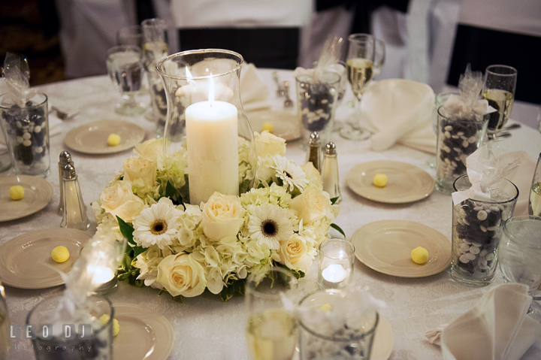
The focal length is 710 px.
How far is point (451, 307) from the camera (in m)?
1.013
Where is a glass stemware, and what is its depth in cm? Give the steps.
Position in the image: (358, 80)
Endpoints: (354, 139), (363, 34)
Size in pixels = √((363 - 354)² + (139 - 34)²) = 105 px
Real size ≈ 23.3 cm
Depth = focal length × real size / size in pixels = 710 × 23.3 / 105 = 157.6 cm
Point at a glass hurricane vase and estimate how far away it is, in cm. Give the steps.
Position in the image: (209, 121)
Endpoints: (194, 50), (222, 193)
Size in pixels = √((222 - 194)² + (193 - 50)²) = 146 px
Real size ≈ 21.3 cm
Depth = focal length × real size / size in pixels = 710 × 21.3 / 146 = 103.6 cm
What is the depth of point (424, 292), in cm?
104.3
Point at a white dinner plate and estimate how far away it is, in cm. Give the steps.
Position in the image: (399, 247)
Endpoints: (351, 240), (450, 255)
Size in pixels = √((450 - 351)² + (255 - 240)²) = 100 px
Real size ≈ 15.9 cm
Depth = focal length × real size / size in pixels = 710 × 15.9 / 100 = 112.9 cm
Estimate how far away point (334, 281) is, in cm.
103.0
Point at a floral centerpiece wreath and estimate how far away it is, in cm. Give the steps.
Position in the image: (213, 224)
Endpoints: (98, 228), (337, 213)
Size in pixels = √((337 - 98)² + (228 - 213)²) = 239 px
Real size ≈ 34.4 cm
Depth = focal length × real size / size in pixels = 710 × 34.4 / 239 = 102.2 cm
